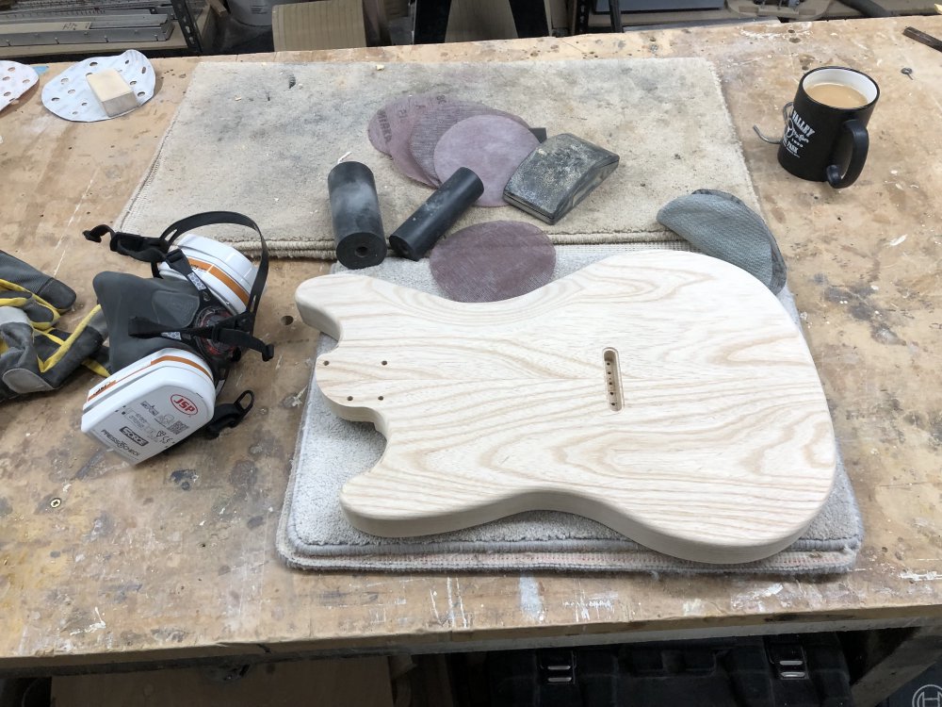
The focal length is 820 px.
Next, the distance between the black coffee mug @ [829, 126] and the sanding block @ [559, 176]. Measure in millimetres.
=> 246
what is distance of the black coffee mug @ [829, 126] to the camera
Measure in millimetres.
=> 735
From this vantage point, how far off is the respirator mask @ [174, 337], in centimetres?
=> 61.6
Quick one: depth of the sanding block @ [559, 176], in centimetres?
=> 75.6
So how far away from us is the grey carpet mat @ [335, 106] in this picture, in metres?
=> 0.871
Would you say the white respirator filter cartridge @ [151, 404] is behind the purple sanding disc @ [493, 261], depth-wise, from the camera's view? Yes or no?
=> No.
